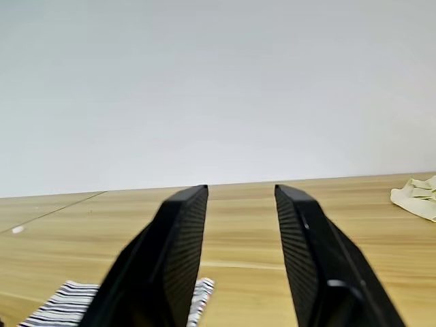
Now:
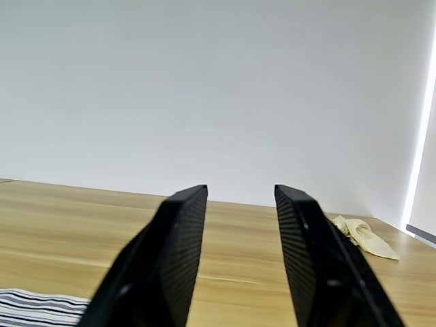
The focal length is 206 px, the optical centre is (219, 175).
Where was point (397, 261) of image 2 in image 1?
out of view
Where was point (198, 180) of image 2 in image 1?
[265, 162]
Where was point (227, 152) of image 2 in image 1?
[295, 125]
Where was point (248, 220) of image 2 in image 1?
[336, 199]
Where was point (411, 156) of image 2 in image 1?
out of view
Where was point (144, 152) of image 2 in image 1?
[205, 144]
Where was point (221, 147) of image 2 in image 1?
[287, 121]
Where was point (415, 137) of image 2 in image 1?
out of view
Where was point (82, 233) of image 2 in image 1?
hidden
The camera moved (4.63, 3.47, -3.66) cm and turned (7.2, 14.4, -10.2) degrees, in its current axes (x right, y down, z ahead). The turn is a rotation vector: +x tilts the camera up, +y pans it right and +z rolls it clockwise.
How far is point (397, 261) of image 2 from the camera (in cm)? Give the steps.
Same point in image 1: out of view, so can't triangulate
Depth by eye ≈ 42.6 cm
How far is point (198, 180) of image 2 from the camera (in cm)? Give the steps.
Same point in image 1: (265, 162)
Lens distortion: small
With the camera's turn undone = (265, 162) rotated by (-7.2, -14.4, 10.2) degrees = (212, 192)
Disparity in x = 212 − 198 = 14 px
Pixels from centre = 212 − 219 = -7 px
Depth = (focal length × move right − pixels from centre × move ahead) / disparity = (206 × 4.63 − (-7) × (-3.66)) / 14 = (953.78 − 25.62) / 14 = 928.16 / 14 = 66.3 cm
